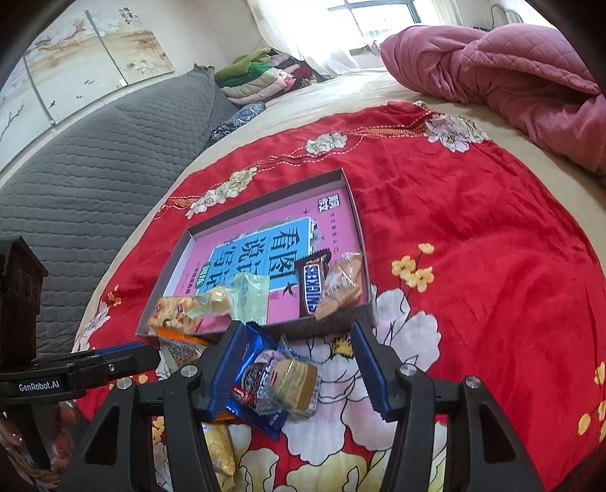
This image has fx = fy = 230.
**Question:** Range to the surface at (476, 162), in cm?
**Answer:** approx. 25.7 cm

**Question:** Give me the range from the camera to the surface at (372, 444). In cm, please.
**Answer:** approx. 11.4 cm

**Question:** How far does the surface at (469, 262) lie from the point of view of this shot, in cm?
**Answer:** approx. 17.3 cm

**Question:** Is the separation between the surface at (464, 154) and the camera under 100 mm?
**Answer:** no

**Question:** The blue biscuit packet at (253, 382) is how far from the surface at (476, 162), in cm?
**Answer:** approx. 40.7 cm

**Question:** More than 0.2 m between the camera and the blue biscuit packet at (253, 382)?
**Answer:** no

